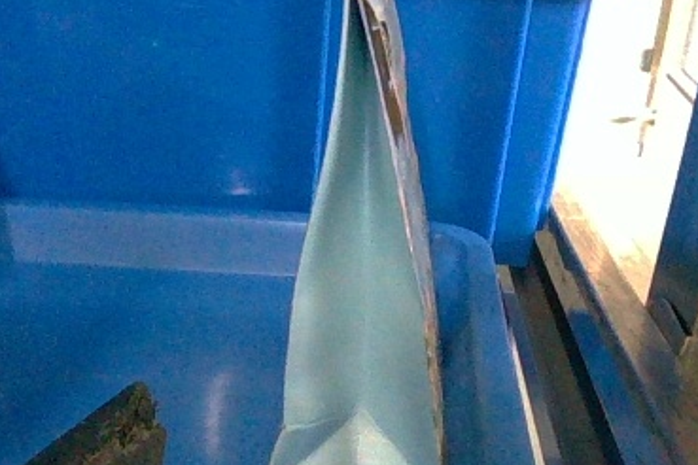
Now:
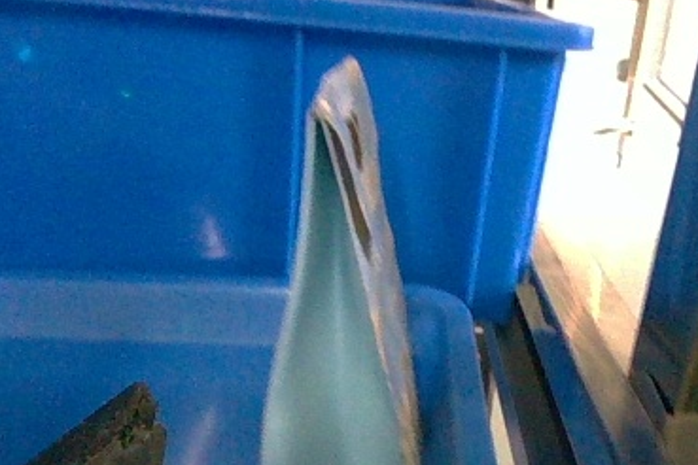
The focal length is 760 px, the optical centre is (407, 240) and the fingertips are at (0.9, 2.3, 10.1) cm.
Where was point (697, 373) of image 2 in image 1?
out of view
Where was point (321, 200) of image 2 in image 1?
[354, 84]
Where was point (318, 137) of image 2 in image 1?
[353, 14]
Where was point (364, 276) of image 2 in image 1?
[394, 163]
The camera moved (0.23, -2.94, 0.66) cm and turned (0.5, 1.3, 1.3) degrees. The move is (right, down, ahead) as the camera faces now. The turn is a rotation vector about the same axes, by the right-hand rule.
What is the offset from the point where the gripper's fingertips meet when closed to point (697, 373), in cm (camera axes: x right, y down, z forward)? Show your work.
Same point in image 1: out of view, so can't triangulate
Depth ≈ 28.4 cm
Right of the camera = (x − centre x) × depth / focal length = (697 − 407) × 28.4 / 760 = 10.8 cm
Down from the camera = (y − centre y) × depth / focal length = (373 − 240) × 28.4 / 760 = 5.0 cm
From the fingertips = (right, down, depth) − fingertips = (10.8, 5.0, 28.4) − (0.9, 2.3, 10.1) = (9.9, 2.7, 18.3) cm
Between the fingers? no
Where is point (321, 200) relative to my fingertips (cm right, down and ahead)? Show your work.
Same point in image 1: (354, 84)
Lens distortion: small
Without the rotation = (354, 84) rotated by (-0.5, -1.3, -1.3) degrees = (333, 92)
Parallax in y = 92 − 200 = -108 px
Pixels from centre = 92 − 240 = -148 px
Depth = (focal length × move down − pixels from centre × move ahead) / parallax = (760 × (-2.94) − (-148) × 0.66) / (-108) = (-2234.4 − (-97.68)) / (-108) = -2136.72 / (-108) = 19.8 cm
Right of the camera = (x − centre x) × depth / focal length = (321 − 407) × 19.8 / 760 = -2.2 cm
Down from the camera = (y − centre y) × depth / focal length = (200 − 240) × 19.8 / 760 = -1.0 cm
From the fingertips = (right, down, depth) − fingertips = (-2.2, -1.0, 19.8) − (0.9, 2.3, 10.1) = (-3.1, -3.3, 9.7) cm
Between the fingers? no
